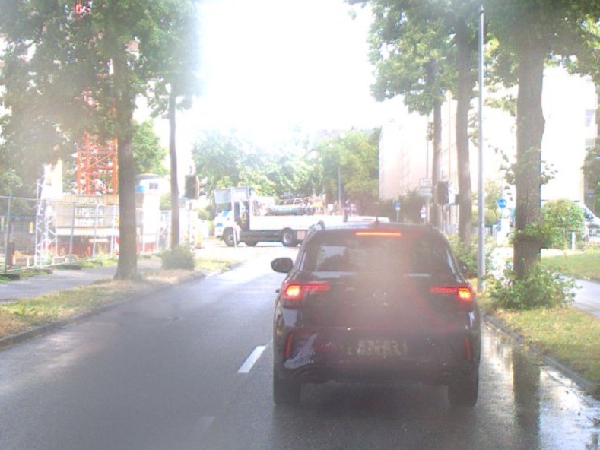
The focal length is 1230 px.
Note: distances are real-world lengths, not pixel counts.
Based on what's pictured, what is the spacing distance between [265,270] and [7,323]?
8.64 metres

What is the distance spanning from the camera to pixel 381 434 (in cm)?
964

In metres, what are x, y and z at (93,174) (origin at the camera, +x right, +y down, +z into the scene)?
(-10.91, -2.57, 66.13)

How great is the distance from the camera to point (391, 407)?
9.71 metres

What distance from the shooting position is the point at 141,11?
90.9 feet

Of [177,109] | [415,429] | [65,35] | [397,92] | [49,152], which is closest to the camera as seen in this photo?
[415,429]

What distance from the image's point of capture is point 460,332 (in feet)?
32.3

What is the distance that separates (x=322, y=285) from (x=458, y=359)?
1.23 meters

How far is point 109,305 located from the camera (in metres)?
23.9

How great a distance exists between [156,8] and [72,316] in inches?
378

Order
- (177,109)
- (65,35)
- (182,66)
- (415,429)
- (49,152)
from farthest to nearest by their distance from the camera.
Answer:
1. (177,109)
2. (182,66)
3. (65,35)
4. (49,152)
5. (415,429)

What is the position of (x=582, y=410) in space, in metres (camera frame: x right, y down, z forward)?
(2.32, 1.45, 9.95)

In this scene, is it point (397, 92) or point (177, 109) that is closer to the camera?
point (177, 109)

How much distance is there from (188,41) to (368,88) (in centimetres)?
1597

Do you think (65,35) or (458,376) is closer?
(458,376)

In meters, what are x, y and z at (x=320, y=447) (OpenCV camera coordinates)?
(0.16, 1.68, 9.72)

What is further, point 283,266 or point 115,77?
point 115,77

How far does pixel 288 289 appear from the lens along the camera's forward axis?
9.86 m

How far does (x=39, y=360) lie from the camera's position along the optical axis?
49.3 feet

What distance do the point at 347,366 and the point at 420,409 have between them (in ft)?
2.40

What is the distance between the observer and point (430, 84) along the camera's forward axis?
4509cm

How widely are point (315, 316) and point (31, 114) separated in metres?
19.3

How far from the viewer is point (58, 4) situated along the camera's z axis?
27.2m
